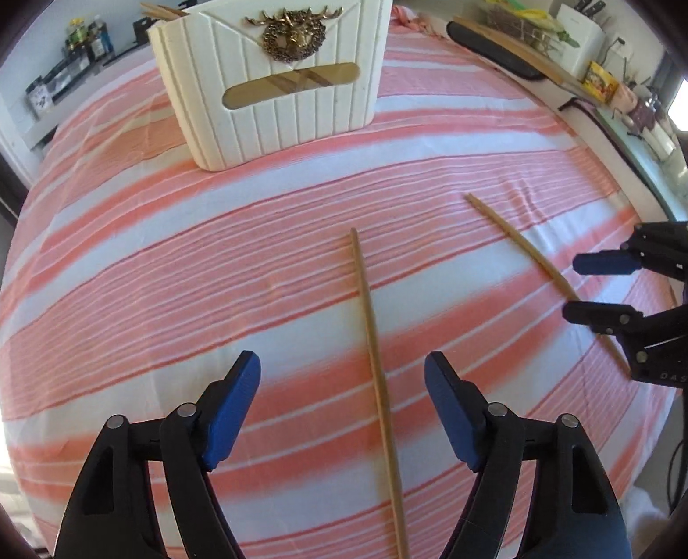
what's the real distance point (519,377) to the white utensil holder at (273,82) 236mm
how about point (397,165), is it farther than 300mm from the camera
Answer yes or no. no
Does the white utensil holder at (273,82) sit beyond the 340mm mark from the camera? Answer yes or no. no
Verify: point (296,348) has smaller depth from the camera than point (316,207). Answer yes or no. yes
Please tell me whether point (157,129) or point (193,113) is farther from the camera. point (157,129)
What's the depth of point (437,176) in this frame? 187mm
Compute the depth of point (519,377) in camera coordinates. 128mm
